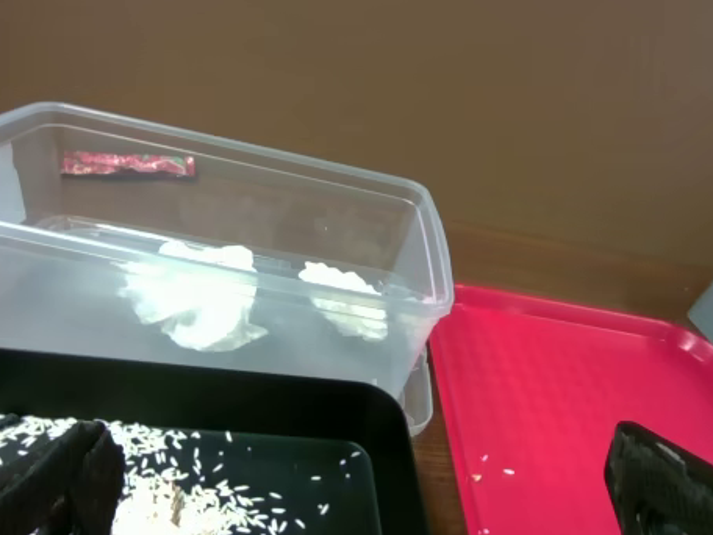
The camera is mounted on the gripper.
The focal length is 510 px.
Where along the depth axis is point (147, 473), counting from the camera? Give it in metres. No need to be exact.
0.26 metres, roughly.
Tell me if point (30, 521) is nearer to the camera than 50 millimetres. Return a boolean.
false
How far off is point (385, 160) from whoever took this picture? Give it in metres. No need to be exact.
That's 0.60 metres.
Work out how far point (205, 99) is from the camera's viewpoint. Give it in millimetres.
554 millimetres from the camera.
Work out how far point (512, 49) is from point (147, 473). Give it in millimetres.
Estimated: 518 millimetres.
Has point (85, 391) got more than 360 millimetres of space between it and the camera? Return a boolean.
false
